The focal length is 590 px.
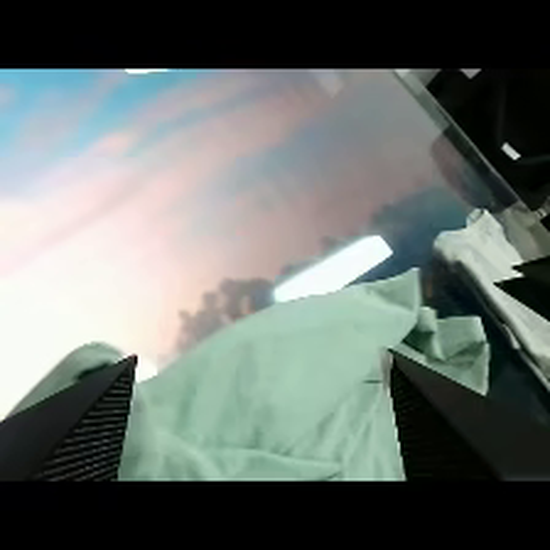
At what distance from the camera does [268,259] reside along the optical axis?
65.0 centimetres

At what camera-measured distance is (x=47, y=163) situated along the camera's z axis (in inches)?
21.79

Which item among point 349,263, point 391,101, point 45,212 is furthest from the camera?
point 391,101

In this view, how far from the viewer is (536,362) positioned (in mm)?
817

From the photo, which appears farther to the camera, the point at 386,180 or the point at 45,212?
the point at 386,180

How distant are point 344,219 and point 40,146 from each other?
382 millimetres

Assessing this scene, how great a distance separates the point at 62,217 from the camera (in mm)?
532

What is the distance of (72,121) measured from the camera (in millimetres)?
597

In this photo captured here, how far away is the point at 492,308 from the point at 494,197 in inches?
10.84

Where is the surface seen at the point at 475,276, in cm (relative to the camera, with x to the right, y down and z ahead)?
(30.7, -1.1, 82.8)

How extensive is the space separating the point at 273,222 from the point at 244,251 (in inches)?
2.82

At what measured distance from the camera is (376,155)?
2.915 ft

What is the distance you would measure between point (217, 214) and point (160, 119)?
0.134m

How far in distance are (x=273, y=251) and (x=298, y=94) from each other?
1.039 ft

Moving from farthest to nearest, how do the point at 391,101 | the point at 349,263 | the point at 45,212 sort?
1. the point at 391,101
2. the point at 349,263
3. the point at 45,212

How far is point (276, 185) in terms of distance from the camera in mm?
724

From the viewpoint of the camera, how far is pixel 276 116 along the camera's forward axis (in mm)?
802

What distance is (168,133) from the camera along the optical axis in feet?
2.186

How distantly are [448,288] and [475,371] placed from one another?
0.572 ft

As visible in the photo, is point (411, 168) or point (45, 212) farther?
point (411, 168)

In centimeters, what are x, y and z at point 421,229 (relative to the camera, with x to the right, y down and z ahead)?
(23.7, -7.9, 84.9)

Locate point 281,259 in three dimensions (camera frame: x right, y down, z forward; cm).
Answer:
(2.8, -2.8, 66.2)

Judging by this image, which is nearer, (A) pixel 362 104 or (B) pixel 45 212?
(B) pixel 45 212
